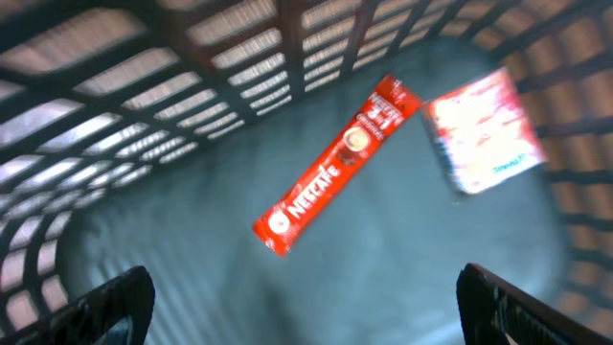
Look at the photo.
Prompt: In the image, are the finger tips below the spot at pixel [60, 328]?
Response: No.

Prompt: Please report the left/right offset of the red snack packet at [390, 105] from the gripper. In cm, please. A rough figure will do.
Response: 6 centimetres right or so.

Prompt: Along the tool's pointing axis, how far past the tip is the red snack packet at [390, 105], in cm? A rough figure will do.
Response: 16 centimetres forward.

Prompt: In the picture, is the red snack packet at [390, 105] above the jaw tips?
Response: Yes.

